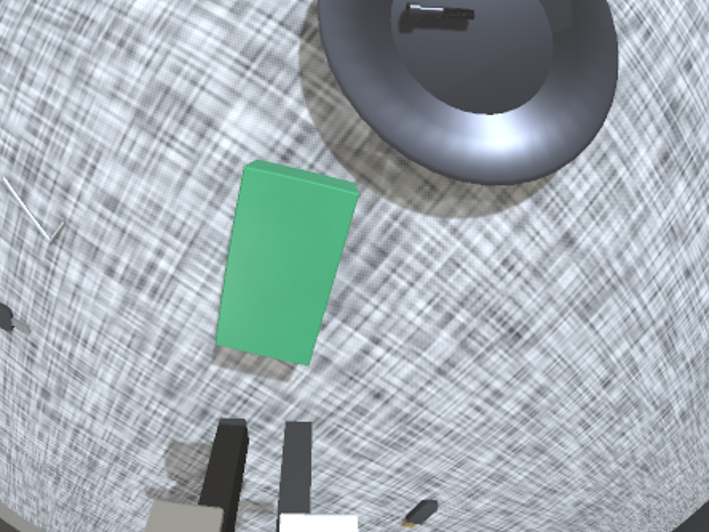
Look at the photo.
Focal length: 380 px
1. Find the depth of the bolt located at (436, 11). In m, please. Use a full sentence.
The bolt located at (436, 11) sits 0.16 meters from the camera.
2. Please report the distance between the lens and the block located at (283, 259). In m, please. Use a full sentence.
Along the camera's viewing axis, the block located at (283, 259) is 0.18 meters out.
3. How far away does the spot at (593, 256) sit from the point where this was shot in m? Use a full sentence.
The range from the camera to the spot at (593, 256) is 0.22 meters.
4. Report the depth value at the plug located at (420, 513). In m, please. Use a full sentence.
The estimated depth of the plug located at (420, 513) from the camera is 0.30 meters.
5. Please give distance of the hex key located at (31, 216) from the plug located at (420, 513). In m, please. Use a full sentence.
The 3D distance between the hex key located at (31, 216) and the plug located at (420, 513) comes to 0.41 meters.
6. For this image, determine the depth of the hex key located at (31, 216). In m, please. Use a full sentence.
The z-distance from the camera to the hex key located at (31, 216) is 0.18 meters.
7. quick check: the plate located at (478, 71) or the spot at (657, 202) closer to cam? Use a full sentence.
Looking at the plate located at (478, 71) and the spot at (657, 202), what sits nearer the lens is the plate located at (478, 71).
